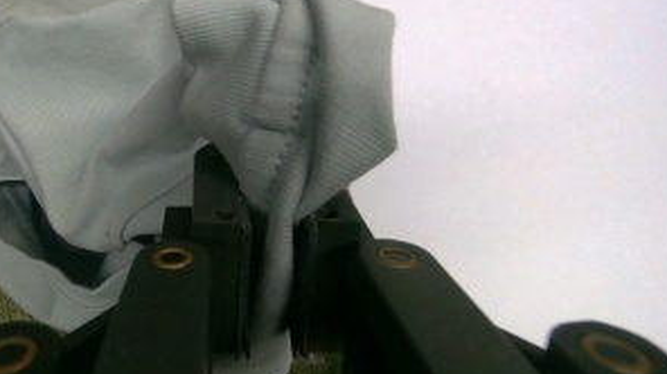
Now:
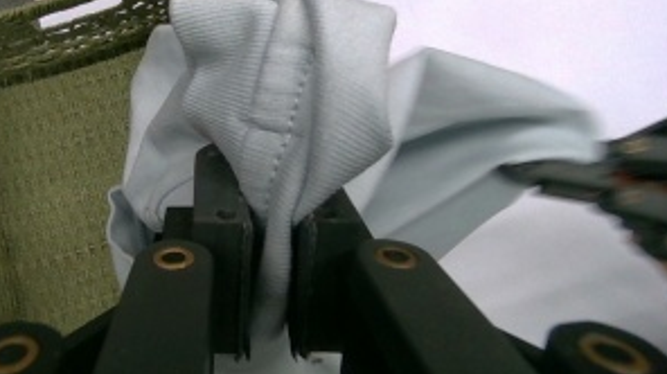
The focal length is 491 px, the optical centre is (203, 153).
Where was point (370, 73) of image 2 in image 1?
moved
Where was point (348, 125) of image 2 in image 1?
moved
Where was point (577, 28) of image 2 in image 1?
out of view
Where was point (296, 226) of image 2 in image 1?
on the gripper
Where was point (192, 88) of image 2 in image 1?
moved
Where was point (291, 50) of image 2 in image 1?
moved
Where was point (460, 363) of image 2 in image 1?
on the gripper
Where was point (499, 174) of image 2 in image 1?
moved
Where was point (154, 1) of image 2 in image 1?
out of view
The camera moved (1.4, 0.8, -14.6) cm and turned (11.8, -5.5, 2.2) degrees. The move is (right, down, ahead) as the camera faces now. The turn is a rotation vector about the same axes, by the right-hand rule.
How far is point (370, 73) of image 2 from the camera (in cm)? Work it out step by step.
Match in image 1: it moved, so can't triangulate
Estimated depth ≈ 8.0 cm
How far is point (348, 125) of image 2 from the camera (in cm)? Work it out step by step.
Match in image 1: it moved, so can't triangulate
Estimated depth ≈ 8.0 cm
